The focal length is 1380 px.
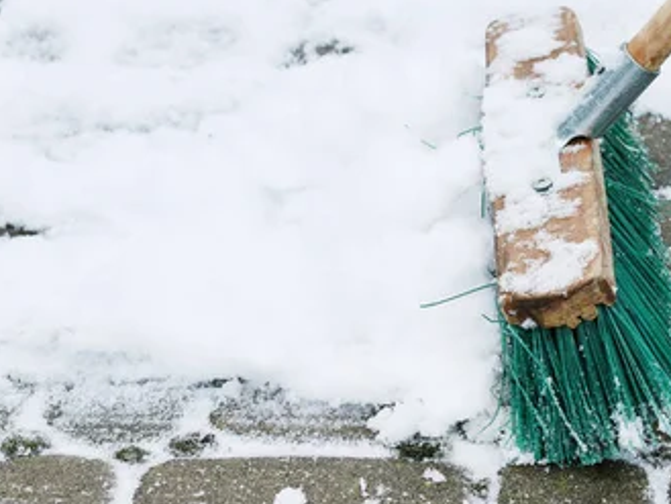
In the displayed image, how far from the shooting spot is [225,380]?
2191mm

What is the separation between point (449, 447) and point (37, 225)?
2.71 ft

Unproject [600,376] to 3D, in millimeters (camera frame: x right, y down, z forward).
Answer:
(372, 175, 1926)

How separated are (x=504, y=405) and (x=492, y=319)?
0.42ft

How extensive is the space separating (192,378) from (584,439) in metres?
0.62

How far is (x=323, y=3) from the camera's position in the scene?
271 cm

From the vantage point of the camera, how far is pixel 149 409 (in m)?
2.18

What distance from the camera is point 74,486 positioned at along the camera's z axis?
2093 millimetres

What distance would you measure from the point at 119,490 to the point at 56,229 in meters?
0.52

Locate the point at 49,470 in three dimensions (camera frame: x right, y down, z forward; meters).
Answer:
(-0.43, 0.33, 2.12)

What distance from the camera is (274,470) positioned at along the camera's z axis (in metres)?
2.07

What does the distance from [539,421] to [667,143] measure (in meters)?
0.71

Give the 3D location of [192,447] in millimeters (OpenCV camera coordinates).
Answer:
(-214, 295, 2119)

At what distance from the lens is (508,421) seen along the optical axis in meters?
2.06

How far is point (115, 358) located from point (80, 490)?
237mm

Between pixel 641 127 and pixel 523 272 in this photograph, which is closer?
pixel 523 272

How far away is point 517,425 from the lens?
198 cm

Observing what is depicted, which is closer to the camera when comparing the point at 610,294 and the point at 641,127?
the point at 610,294

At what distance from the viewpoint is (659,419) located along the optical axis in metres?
1.99

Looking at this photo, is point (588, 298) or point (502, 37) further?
point (502, 37)

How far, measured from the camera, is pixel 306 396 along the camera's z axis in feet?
7.04
